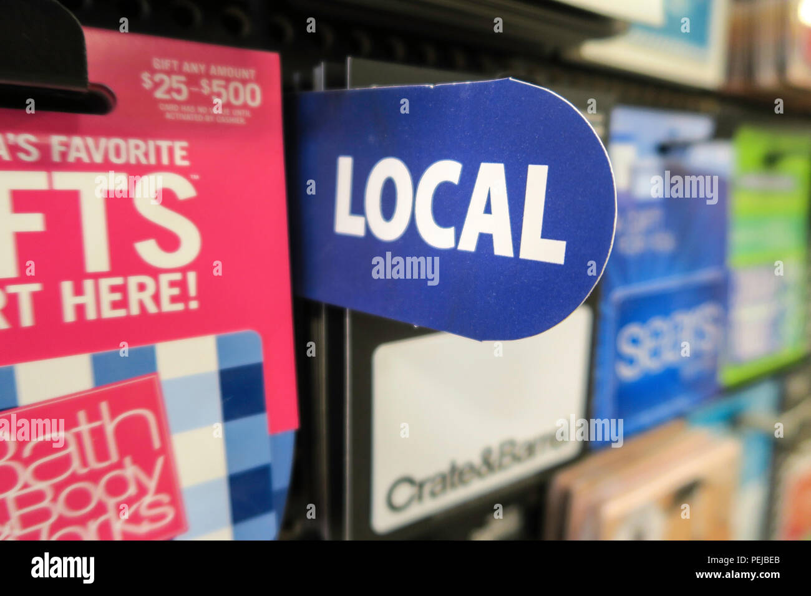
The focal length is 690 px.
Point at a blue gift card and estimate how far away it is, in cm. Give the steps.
Location: (664, 269)
Edge pixels: (652, 424), (674, 113)
Size in the image = sqrt((674 - 652)**2 + (424 - 113)**2) = 312 px
Physical size ~ 12.7 cm
Distance from the camera = focal length * physical size / size in the image = 690 * 12.7 / 312 = 28.1 cm
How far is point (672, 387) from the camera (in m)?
0.298
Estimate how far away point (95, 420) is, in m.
0.164
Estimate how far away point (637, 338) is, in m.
0.278
